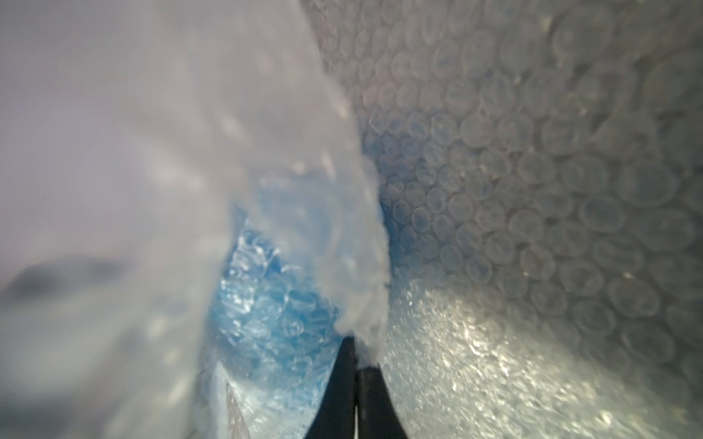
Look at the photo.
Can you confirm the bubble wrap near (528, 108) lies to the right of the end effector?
Yep
